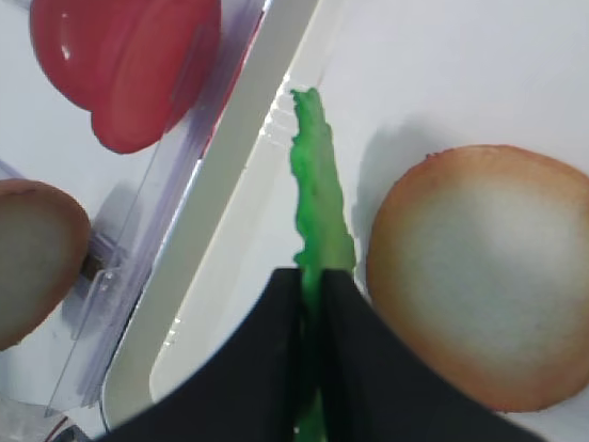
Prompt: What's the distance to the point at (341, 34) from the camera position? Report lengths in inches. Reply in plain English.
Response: The point at (341, 34) sits 8.9 inches from the camera.

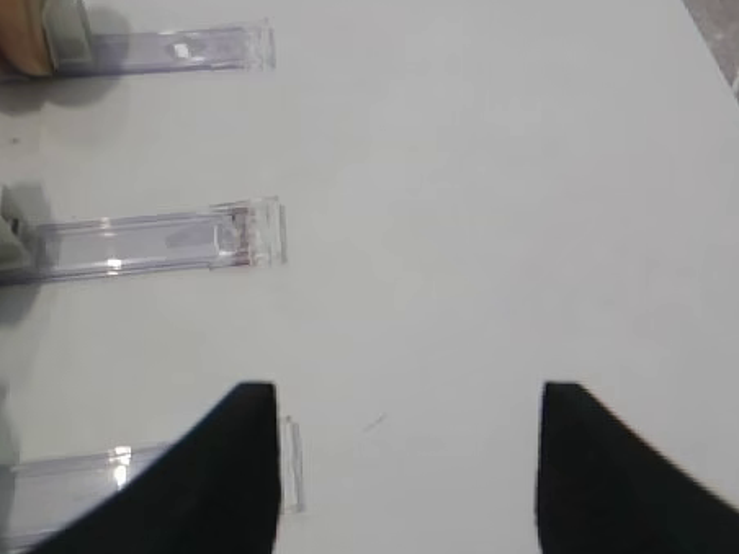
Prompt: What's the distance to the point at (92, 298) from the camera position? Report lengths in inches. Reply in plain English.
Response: The point at (92, 298) sits 15.3 inches from the camera.

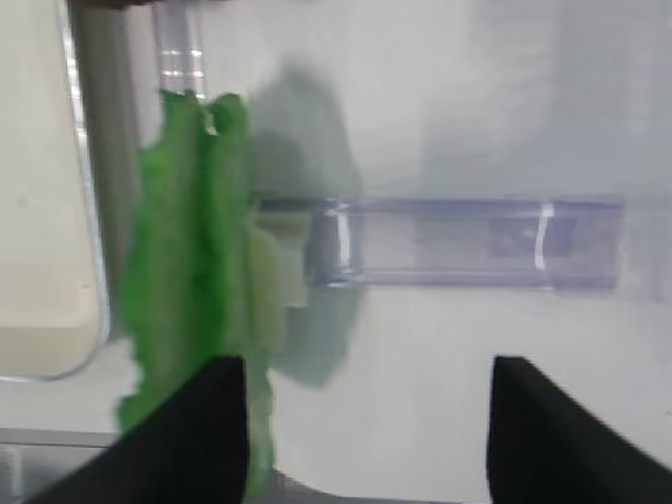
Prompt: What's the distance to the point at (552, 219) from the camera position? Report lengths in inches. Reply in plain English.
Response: The point at (552, 219) sits 9.7 inches from the camera.

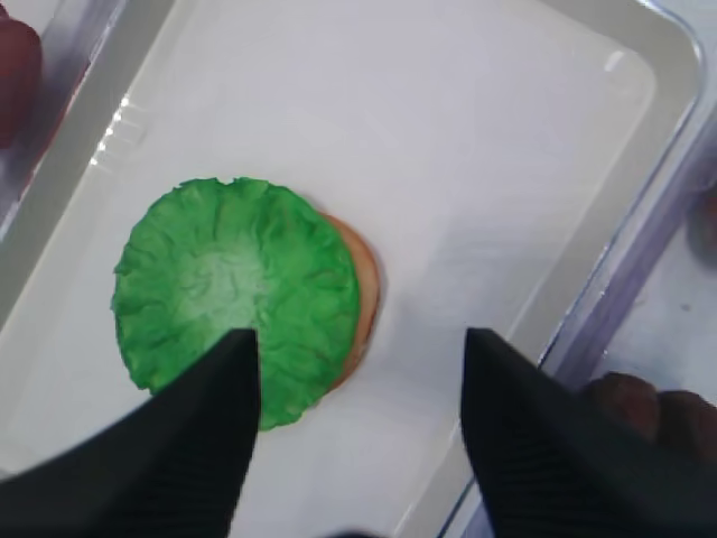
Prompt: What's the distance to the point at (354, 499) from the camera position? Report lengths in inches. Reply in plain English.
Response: The point at (354, 499) sits 11.2 inches from the camera.

